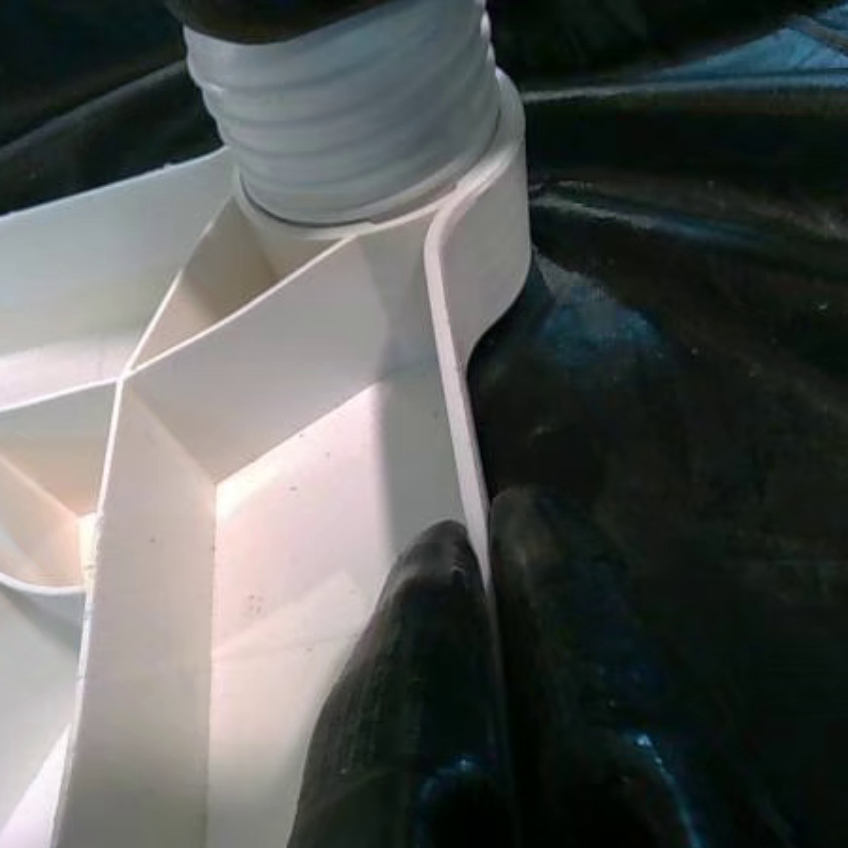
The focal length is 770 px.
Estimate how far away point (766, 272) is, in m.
0.145
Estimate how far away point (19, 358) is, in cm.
21.2
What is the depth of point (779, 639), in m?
0.109
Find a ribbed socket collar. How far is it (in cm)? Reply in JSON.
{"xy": [349, 104], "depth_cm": 12.1}
